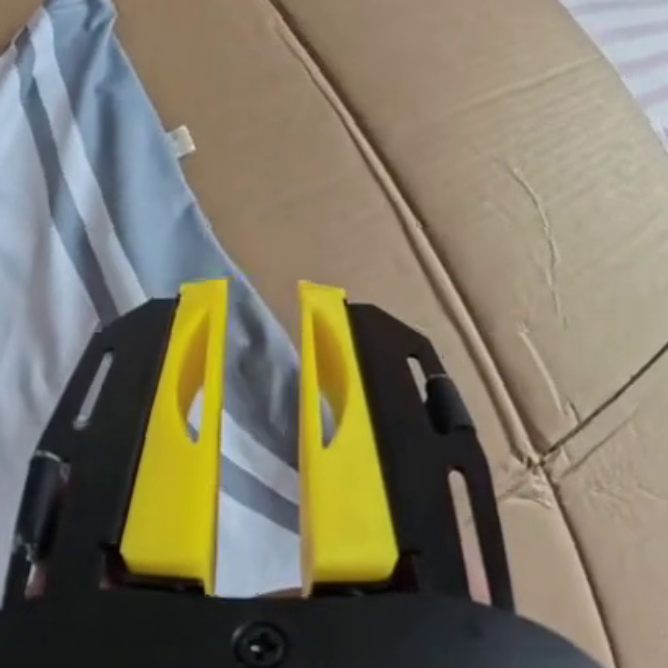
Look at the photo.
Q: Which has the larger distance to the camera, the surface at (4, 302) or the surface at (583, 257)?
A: the surface at (583, 257)
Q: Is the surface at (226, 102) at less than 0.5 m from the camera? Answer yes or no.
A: yes
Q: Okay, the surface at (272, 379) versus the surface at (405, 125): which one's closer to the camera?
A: the surface at (272, 379)
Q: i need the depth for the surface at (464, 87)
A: approx. 0.302 m
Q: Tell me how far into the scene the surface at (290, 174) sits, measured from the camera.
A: approx. 0.266 m
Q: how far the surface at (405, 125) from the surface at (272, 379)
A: approx. 0.186 m
